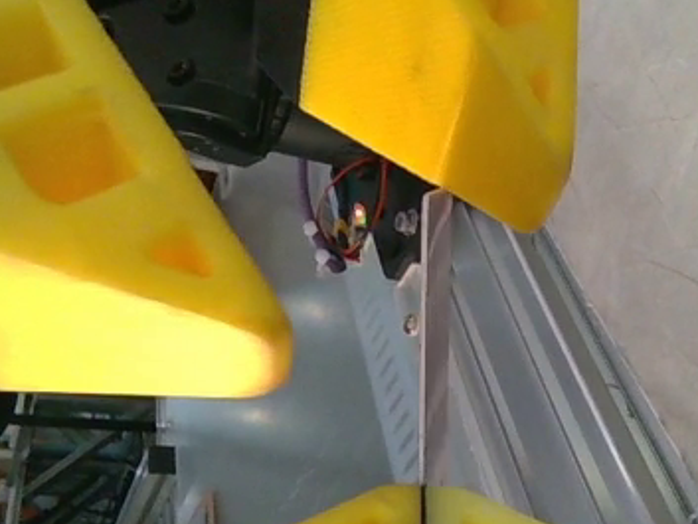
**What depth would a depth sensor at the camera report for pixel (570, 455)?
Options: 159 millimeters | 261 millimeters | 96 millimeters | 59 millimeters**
261 millimeters

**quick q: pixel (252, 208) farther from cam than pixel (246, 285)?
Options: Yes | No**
Yes

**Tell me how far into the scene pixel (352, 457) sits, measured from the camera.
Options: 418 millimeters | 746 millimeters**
418 millimeters

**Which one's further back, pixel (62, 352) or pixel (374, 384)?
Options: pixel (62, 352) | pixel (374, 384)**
pixel (374, 384)

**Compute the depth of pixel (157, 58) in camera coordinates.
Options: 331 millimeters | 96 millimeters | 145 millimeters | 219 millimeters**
145 millimeters

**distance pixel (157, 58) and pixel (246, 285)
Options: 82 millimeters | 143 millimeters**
82 millimeters

